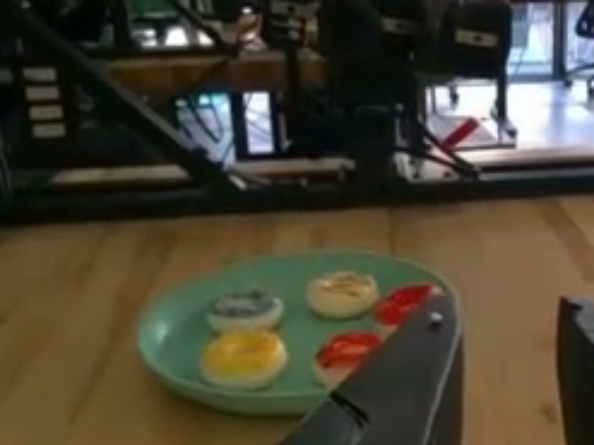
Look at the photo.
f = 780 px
How far is the spot at pixel (361, 426) away from the spot at pixel (3, 400)? Answer in centimetres.
Answer:
45.8 cm.
How far is the spot at pixel (195, 63) away from the spot at pixel (46, 196)? Answer in centimetres.
Answer:
105.6 cm.
How far is the spot at pixel (489, 443) away from the spot at pixel (544, 239)? Answer in centimetres.
Answer:
29.6 cm.
Is the spot at pixel (3, 400) farther from the camera than the spot at pixel (482, 436), or is it the other way around?
Answer:
The spot at pixel (3, 400).
how far away is the spot at pixel (489, 443) from the camera in this shot
Answer in centimetres.
Answer:
39.6 cm.
How far is the spot at pixel (544, 239) from where the picture was taken? Answer in centimetres.
Answer:
65.0 cm.
